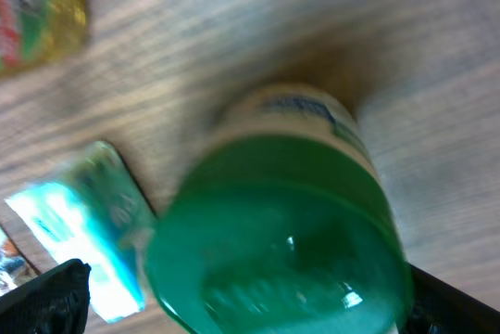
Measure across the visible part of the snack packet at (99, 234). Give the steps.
True size ≈ 7.6 cm
Opposite edges: (59, 172), (145, 305)
Size in pixels = √((145 - 59)² + (305 - 172)²) = 158 px
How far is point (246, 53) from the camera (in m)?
0.130
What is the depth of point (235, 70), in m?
0.134
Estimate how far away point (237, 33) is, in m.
0.127
